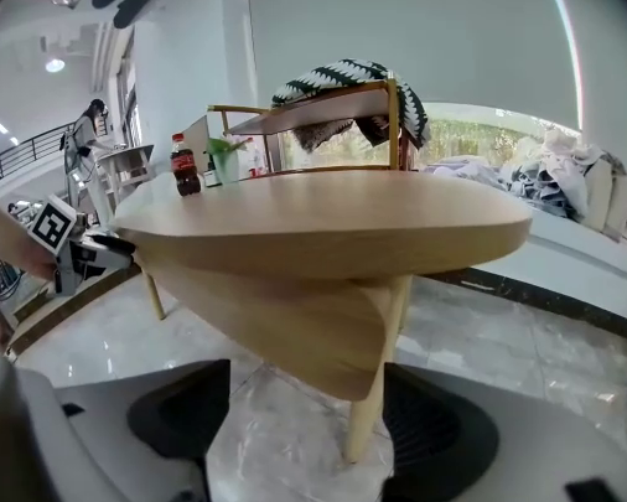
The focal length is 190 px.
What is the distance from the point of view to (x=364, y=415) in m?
0.173

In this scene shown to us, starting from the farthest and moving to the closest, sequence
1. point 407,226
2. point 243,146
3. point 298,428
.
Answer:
point 243,146, point 298,428, point 407,226

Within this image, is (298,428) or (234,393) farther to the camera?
(234,393)

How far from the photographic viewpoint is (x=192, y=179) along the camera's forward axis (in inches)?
16.60

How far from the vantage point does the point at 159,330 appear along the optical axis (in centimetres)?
58.2

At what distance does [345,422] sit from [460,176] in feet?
2.912

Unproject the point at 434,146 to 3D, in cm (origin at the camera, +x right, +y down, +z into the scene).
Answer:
(70.1, -62.0, 94.6)

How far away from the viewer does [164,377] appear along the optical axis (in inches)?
1.88

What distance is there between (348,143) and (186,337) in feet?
4.538

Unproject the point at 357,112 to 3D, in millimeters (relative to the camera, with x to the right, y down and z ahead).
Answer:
(162, -505, 607)

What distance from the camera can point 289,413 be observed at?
0.338 metres

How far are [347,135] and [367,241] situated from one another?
1.351 metres

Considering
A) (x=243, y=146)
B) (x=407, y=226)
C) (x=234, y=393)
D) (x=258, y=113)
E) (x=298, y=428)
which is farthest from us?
(x=258, y=113)

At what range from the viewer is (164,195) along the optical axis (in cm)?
138.1

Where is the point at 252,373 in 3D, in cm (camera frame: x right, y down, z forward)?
(-16.9, 33.8, 43.6)

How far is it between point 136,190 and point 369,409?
2.149 metres

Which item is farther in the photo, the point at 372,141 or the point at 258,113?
the point at 258,113

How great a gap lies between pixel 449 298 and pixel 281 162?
4.588 ft

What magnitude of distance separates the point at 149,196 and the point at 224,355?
66.68 inches

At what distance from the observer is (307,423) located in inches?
12.41

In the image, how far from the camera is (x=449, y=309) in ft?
1.986

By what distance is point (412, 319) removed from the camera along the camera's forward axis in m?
0.585

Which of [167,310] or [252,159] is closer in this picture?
[167,310]
